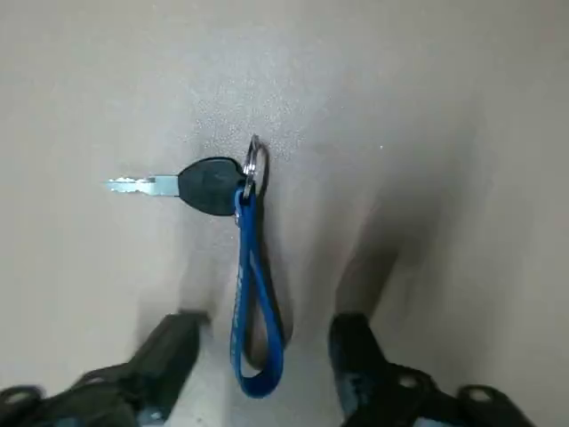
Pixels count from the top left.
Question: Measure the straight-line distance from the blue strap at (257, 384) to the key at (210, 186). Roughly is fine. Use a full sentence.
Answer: The distance of the blue strap at (257, 384) from the key at (210, 186) is about 10 cm.

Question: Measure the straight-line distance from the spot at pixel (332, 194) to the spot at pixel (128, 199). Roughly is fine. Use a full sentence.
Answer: The distance of the spot at pixel (332, 194) from the spot at pixel (128, 199) is about 10 cm.

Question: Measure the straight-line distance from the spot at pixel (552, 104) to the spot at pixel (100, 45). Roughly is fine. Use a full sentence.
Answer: The distance of the spot at pixel (552, 104) from the spot at pixel (100, 45) is about 21 cm.

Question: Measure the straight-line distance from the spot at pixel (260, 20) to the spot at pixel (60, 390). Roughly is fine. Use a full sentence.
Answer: The distance of the spot at pixel (260, 20) from the spot at pixel (60, 390) is about 21 cm.

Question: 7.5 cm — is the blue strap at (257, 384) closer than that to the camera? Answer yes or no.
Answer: no

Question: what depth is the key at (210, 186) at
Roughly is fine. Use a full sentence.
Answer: From the viewpoint of this photo, the key at (210, 186) is 16 cm away.

